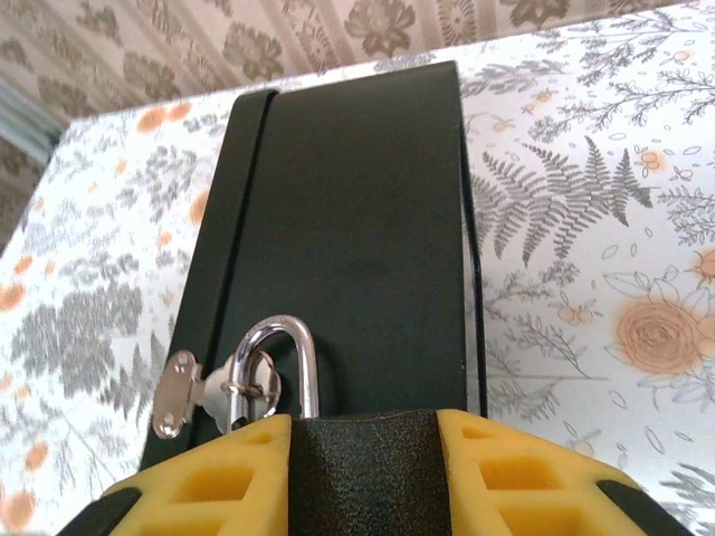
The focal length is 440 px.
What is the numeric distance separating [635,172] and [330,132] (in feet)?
0.788

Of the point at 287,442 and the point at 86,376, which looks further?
the point at 86,376

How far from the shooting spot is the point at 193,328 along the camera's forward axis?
131 millimetres

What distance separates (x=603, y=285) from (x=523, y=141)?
12.7cm

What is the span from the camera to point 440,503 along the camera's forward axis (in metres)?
0.073

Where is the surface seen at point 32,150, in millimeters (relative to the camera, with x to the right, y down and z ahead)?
(-453, -162, 595)

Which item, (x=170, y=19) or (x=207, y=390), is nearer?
(x=207, y=390)

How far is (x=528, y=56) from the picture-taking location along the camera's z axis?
1.196ft

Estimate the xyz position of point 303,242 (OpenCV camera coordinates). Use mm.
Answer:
(-18, -8, 135)

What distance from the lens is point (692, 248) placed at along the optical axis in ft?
0.851

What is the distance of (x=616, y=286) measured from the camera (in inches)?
10.42

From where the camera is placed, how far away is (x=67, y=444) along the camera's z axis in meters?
0.347

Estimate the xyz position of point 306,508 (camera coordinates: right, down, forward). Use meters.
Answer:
(-0.009, 0.041, 0.073)

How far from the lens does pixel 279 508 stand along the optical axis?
0.206ft

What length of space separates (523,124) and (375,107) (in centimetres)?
22.8

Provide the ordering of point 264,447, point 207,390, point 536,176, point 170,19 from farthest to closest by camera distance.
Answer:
point 170,19
point 536,176
point 207,390
point 264,447

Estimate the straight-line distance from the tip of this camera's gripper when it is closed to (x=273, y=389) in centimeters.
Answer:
2.9

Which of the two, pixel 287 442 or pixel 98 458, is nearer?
pixel 287 442

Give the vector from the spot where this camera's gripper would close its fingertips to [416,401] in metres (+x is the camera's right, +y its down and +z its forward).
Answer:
(0.012, -0.004, 0.010)

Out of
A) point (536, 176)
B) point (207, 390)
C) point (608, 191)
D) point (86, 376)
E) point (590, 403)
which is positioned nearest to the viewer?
point (207, 390)

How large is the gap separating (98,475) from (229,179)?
0.294m

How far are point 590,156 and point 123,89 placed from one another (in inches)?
20.72

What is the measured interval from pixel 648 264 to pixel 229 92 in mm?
434

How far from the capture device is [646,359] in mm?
243

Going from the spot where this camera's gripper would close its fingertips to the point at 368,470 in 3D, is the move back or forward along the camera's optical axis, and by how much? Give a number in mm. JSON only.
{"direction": "back", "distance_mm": 17}

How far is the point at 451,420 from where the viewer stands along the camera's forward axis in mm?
84

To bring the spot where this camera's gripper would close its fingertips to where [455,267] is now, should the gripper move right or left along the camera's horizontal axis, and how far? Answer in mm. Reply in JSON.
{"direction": "right", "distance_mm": 24}
